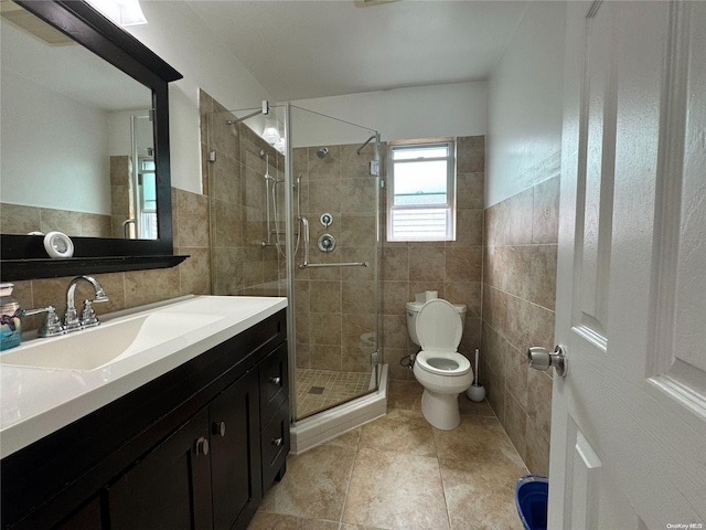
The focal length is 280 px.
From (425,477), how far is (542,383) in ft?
2.53

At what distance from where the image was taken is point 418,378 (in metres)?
1.88

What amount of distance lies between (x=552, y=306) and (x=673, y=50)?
45.9 inches

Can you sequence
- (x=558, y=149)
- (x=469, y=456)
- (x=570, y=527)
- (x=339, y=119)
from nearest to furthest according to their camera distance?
(x=570, y=527)
(x=558, y=149)
(x=469, y=456)
(x=339, y=119)

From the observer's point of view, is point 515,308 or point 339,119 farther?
point 339,119

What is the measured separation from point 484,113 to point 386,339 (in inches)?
81.8

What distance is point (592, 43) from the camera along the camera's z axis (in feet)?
1.75

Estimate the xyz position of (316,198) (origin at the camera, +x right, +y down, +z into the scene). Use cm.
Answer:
(-30, -54, 224)

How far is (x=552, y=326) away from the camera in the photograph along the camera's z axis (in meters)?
1.28

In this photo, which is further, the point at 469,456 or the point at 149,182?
the point at 469,456

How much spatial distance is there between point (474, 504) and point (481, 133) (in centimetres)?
248

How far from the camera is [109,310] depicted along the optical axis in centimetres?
110

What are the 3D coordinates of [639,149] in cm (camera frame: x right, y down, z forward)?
(40, -16, 39)

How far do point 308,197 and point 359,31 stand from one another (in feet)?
3.58

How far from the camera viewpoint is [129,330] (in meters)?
1.02

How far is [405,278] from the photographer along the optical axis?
8.04 ft

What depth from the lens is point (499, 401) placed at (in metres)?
1.93

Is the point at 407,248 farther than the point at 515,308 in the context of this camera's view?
Yes

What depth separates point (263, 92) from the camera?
2305 mm

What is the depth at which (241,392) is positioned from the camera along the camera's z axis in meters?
1.03

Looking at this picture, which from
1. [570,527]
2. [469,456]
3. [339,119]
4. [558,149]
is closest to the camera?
[570,527]

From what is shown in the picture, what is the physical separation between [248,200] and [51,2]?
1154 millimetres

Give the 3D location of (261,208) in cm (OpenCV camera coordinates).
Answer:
(-66, -41, 201)
